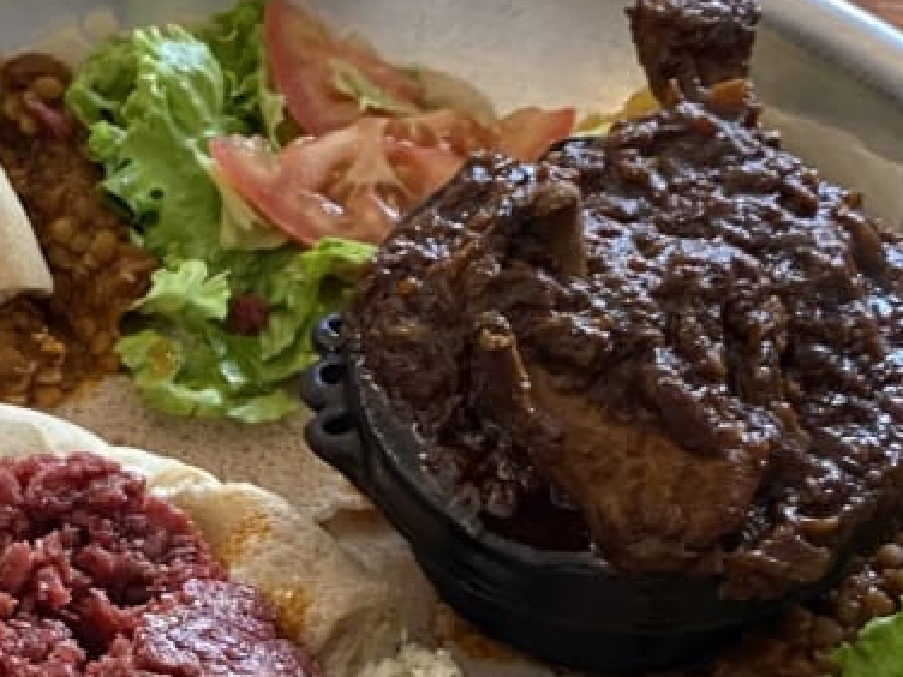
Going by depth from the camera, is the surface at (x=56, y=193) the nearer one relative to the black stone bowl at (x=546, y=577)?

no

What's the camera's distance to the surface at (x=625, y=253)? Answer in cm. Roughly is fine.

62cm

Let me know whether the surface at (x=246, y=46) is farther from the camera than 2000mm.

no

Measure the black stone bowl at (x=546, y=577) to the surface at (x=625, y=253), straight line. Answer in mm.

69mm

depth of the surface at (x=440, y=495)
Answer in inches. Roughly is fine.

25in

